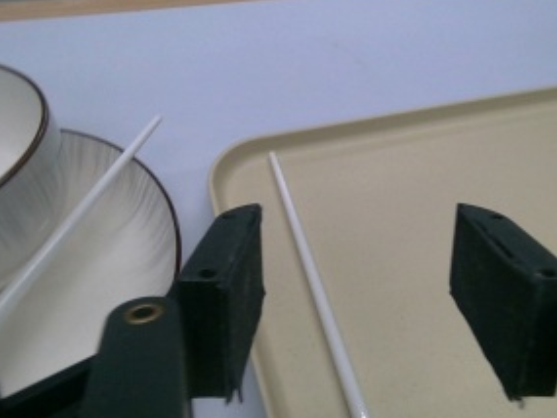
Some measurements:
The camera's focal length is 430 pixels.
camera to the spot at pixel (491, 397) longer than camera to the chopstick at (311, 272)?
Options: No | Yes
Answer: No
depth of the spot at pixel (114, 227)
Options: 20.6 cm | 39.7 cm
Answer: 20.6 cm
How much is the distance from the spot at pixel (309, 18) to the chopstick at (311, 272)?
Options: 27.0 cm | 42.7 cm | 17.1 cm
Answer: 27.0 cm
